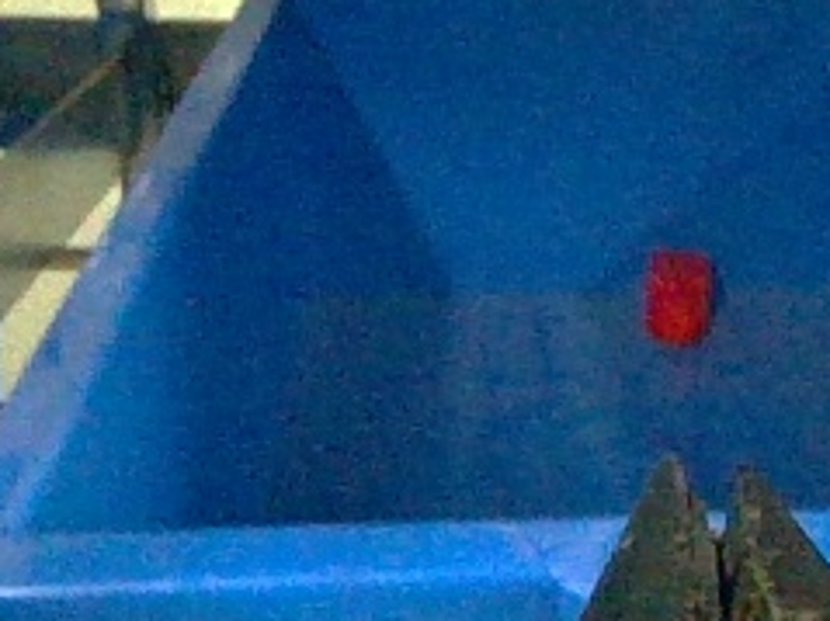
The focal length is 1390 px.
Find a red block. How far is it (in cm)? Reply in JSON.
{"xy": [678, 300], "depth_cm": 70.3}
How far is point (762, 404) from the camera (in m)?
0.659
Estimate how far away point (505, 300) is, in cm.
74.7
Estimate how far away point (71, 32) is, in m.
1.150
